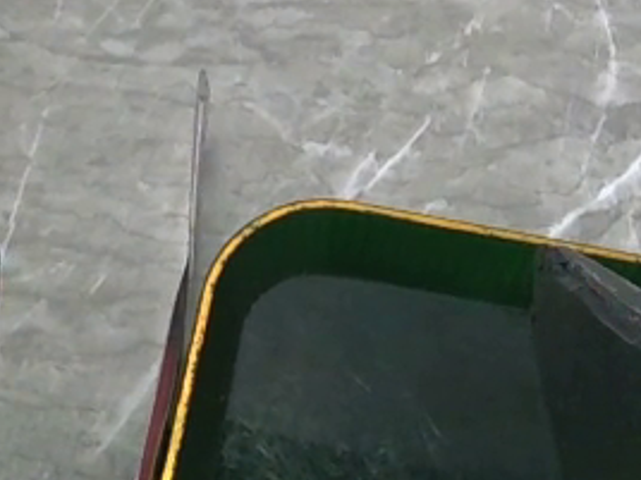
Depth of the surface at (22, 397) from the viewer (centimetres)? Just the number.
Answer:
22
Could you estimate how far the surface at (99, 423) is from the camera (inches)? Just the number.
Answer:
9
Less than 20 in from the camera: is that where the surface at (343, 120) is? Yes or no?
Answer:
yes
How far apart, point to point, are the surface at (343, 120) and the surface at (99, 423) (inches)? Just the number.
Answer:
4
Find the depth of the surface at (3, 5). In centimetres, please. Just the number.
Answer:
27
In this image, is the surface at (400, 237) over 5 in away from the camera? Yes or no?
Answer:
yes
